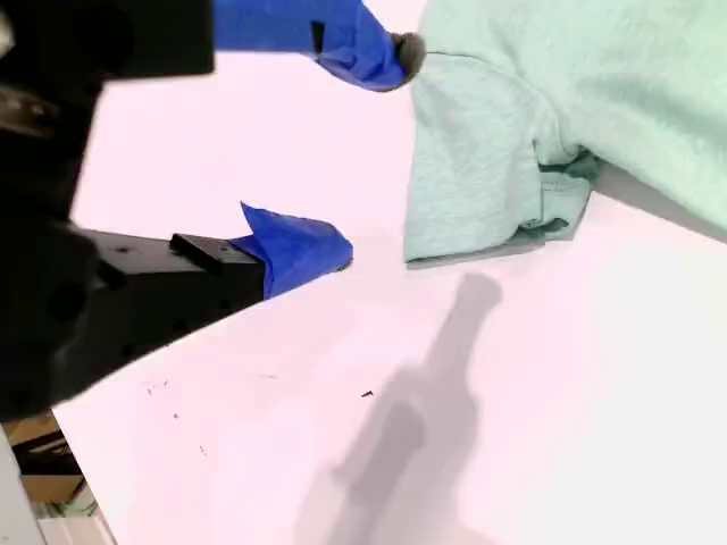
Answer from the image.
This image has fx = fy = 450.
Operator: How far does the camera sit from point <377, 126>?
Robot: 17.2 cm
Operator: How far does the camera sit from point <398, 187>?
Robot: 16.1 cm
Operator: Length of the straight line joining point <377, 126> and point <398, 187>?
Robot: 2.9 cm
